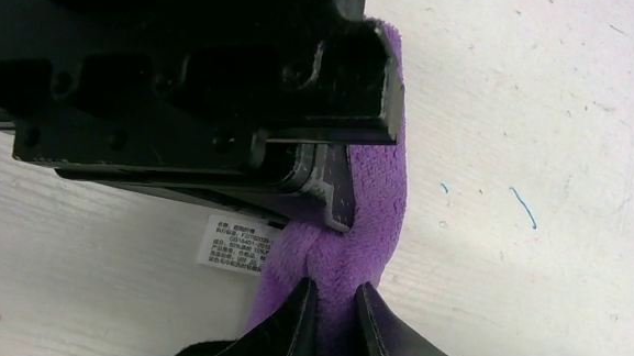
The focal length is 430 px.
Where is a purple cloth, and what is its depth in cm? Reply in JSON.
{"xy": [340, 262], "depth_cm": 12.9}
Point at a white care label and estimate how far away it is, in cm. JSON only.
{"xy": [237, 242], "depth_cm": 17.2}
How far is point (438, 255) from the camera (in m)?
0.197
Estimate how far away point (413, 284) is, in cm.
19.0
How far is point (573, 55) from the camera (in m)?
0.246
